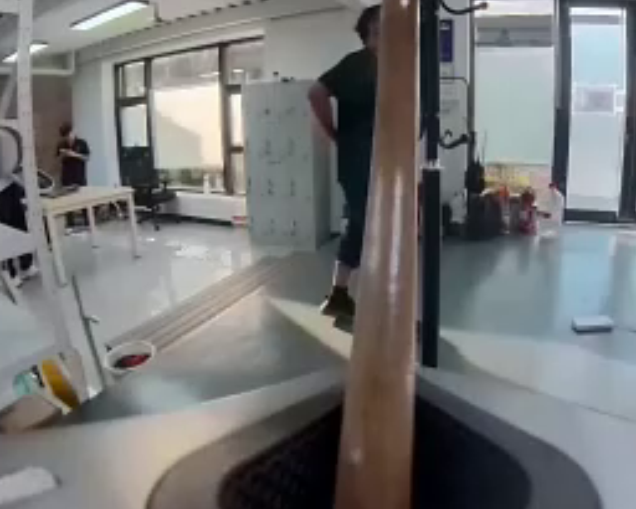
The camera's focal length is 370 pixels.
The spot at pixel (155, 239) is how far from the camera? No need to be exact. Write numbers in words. four hundred sixty-one centimetres
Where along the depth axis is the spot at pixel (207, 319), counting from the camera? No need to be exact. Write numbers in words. two hundred fifty-one centimetres
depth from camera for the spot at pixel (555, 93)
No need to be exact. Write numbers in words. two hundred ninety-six centimetres
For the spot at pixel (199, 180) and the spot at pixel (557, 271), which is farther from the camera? the spot at pixel (199, 180)
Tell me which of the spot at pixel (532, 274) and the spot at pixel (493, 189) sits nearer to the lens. the spot at pixel (532, 274)
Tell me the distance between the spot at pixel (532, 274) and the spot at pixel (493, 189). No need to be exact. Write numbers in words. one hundred eighteen centimetres
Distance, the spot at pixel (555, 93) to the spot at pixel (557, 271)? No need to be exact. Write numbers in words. one hundred ninety-two centimetres
